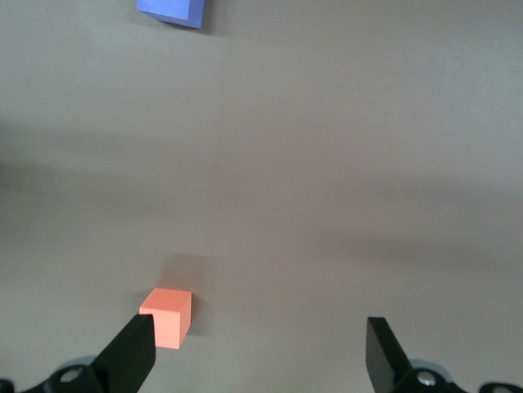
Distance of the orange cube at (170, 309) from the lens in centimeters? 52.8
